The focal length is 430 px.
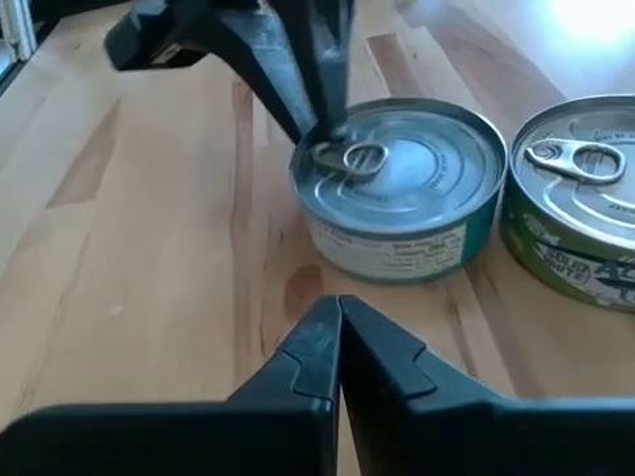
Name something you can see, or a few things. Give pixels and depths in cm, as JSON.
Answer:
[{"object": "greenish label", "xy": [592, 271], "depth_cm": 14.9}]

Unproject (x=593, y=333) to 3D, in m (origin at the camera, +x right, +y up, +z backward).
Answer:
(0.095, -0.033, -0.151)

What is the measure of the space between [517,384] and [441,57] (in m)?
0.22

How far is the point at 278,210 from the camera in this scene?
21.5 centimetres

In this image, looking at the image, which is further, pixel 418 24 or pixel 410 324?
pixel 418 24

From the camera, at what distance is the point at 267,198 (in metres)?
0.22

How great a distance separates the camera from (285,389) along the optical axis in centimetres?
6.1

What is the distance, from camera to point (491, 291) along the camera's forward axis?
16.8 centimetres

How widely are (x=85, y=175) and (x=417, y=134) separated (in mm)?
201

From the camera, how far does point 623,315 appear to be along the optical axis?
6.06 inches

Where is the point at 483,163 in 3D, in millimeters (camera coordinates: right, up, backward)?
(65, 29, -171)

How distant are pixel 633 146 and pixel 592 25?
0.568 ft

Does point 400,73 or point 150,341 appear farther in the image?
point 400,73

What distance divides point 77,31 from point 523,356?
50.8cm

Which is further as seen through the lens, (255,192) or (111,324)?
(255,192)

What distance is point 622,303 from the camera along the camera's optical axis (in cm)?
15.2

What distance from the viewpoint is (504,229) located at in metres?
0.18

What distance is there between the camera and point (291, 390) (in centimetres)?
6.1
